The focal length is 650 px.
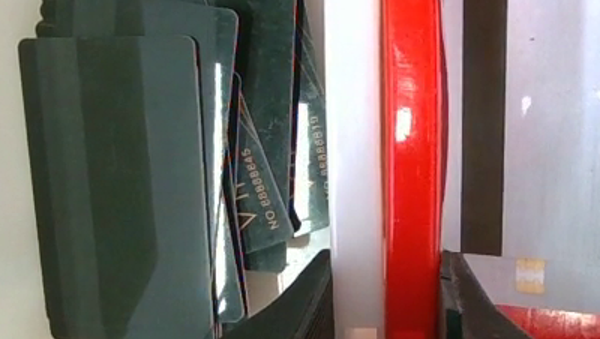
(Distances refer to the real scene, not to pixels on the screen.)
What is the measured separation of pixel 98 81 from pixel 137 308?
66mm

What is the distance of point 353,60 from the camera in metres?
0.123

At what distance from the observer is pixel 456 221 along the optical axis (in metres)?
0.176

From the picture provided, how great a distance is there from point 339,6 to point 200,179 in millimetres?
84

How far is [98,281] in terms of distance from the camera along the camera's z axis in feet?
0.663

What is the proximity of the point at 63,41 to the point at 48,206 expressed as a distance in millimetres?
47

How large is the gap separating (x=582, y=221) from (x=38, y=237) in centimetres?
15.8

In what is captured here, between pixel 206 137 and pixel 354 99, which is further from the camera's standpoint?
pixel 206 137

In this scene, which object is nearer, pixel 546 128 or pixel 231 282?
pixel 546 128

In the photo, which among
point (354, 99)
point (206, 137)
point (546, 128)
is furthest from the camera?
point (206, 137)

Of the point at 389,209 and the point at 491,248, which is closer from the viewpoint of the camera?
the point at 389,209

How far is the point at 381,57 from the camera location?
123 mm

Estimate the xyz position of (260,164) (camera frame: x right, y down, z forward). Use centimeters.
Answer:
(-1.1, -0.1, 19.3)

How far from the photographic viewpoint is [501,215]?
173mm

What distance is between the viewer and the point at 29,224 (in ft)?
0.678

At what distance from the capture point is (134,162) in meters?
0.196

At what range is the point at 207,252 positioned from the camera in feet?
0.633

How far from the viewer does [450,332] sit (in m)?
0.097

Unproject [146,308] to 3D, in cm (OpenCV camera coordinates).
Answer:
(-4.4, 4.1, 20.0)

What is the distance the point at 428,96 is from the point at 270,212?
83mm

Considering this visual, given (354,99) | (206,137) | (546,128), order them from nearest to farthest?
(354,99), (546,128), (206,137)

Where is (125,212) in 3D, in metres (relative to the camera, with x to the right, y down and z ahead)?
(-0.049, 0.013, 0.198)

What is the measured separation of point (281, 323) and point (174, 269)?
0.329 feet
